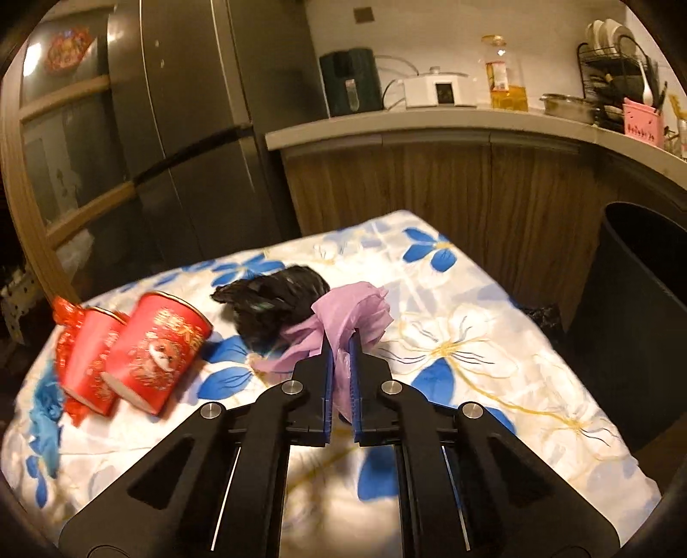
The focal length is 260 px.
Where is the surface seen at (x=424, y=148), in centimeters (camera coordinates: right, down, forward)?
(22.1, -32.6, 60.5)

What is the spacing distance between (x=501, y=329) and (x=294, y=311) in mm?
159

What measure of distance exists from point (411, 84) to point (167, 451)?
1008 mm

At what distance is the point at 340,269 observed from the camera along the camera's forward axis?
0.962 feet

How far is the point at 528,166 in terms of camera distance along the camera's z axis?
52.2cm

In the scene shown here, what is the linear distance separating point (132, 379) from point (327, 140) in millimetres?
716

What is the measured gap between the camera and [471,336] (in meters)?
0.176

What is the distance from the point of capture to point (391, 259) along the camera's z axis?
0.293 metres

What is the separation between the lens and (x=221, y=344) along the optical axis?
19.7 cm

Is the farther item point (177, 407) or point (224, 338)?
point (224, 338)

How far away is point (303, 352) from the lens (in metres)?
0.132

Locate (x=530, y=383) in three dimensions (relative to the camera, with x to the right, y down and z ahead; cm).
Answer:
(12.7, 7.4, 12.9)

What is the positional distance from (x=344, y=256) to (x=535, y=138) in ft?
2.044

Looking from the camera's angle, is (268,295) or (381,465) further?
(268,295)

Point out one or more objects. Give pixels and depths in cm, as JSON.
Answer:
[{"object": "crumpled purple plastic bag", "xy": [344, 317], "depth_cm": 12.1}]

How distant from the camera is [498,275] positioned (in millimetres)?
735

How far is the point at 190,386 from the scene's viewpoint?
0.524 ft

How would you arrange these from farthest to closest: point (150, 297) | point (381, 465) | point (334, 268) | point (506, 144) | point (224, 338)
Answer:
point (506, 144) → point (334, 268) → point (224, 338) → point (150, 297) → point (381, 465)
